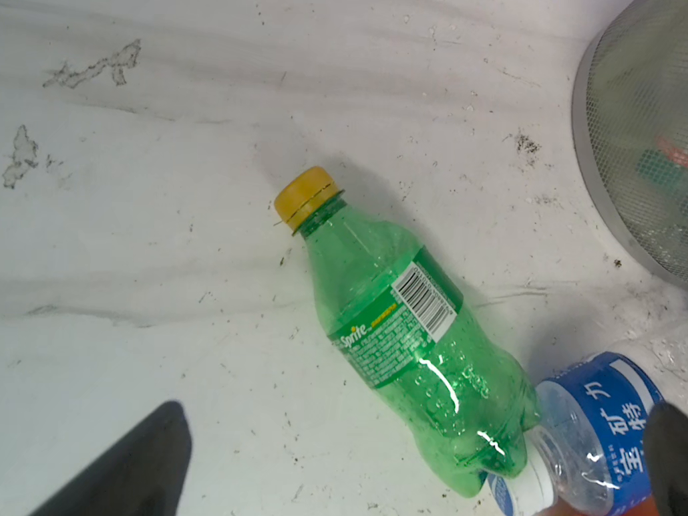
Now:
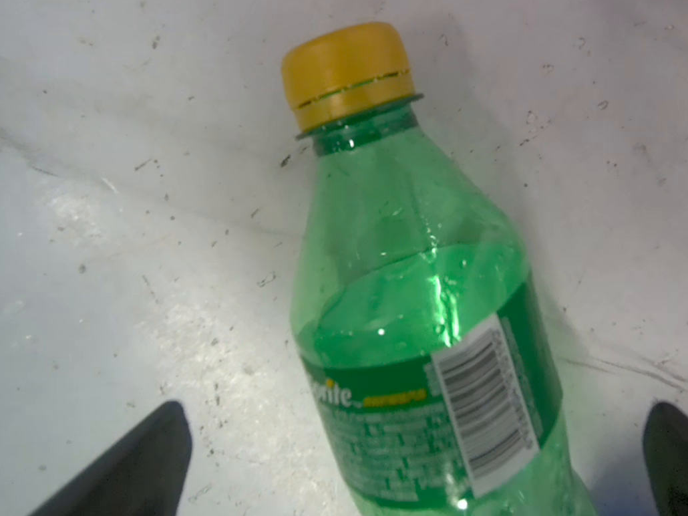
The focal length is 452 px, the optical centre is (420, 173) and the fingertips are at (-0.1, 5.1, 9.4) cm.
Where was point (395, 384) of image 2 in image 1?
[381, 308]
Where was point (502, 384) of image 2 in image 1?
[427, 288]
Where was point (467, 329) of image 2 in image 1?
[403, 271]
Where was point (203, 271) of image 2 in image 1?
[255, 345]
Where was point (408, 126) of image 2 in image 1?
[343, 206]
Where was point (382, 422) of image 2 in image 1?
[383, 330]
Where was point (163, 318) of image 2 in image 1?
[240, 384]
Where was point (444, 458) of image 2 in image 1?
[415, 330]
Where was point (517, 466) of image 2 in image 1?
[448, 323]
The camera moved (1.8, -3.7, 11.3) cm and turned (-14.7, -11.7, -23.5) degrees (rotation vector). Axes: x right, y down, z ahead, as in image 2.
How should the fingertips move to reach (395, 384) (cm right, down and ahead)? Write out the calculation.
In image 1: (381, 308)
Lens distortion: small
Without the rotation = (381, 308) rotated by (14.7, 11.7, 23.5) degrees = (446, 184)
Disparity in y = 184 - 384 = -200 px
Pixels from centre = 184 - 173 = 11 px
Depth = (focal length * move down - pixels from centre * move ahead) / disparity = (452 * (-3.7) - 11 * 11.3) / (-200) = (-1672.4 - 124.3) / (-200) = -1796.7 / (-200) = 9.0 cm
Right of the camera: about -0.5 cm
Down from the camera: about 3.9 cm
From the fingertips = (right, down, depth) - fingertips = (-0.5, 3.9, 9.0) - (-0.1, 5.1, 9.4) = (-0.4, -1.2, -0.4) cm
Would closing now pinch that exact spot? maybe
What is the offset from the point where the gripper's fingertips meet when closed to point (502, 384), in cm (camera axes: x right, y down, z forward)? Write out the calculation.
In image 1: (427, 288)
Lens distortion: small
Without the rotation = (427, 288) rotated by (14.7, 11.7, 23.5) degrees = (494, 185)
Disparity in y = 185 - 384 = -199 px
Pixels from centre = 185 - 173 = 12 px
Depth = (focal length * move down - pixels from centre * move ahead) / disparity = (452 * (-3.7) - 12 * 11.3) / (-199) = (-1672.4 - 135.6) / (-199) = -1808 / (-199) = 9.1 cm
Right of the camera: about 1.7 cm
Down from the camera: about 4.0 cm
From the fingertips = (right, down, depth) - fingertips = (1.7, 4.0, 9.1) - (-0.1, 5.1, 9.4) = (1.8, -1.1, -0.3) cm
Would closing now pinch that exact spot? maybe
